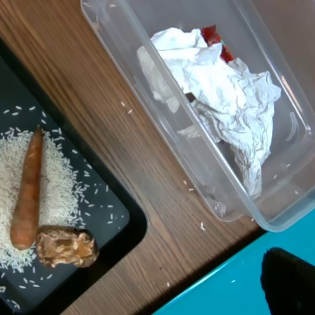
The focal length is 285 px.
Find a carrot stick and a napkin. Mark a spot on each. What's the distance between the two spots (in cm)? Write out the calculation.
Carrot stick: at (28, 187), depth ≈ 28.7 cm
Napkin: at (223, 87), depth ≈ 29.9 cm
Difference across the image ≈ 22.6 cm
Depth difference = 29.9 - 28.7 = 1.2 cm
Straight-line distance = √(difference across the image² + depth difference²) = √(22.6² + 1.2²) = 22.6 cm
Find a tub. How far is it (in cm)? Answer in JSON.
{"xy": [293, 109], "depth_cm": 36.9}
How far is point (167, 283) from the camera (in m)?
0.345
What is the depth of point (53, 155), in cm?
31.2
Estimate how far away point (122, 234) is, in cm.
32.9
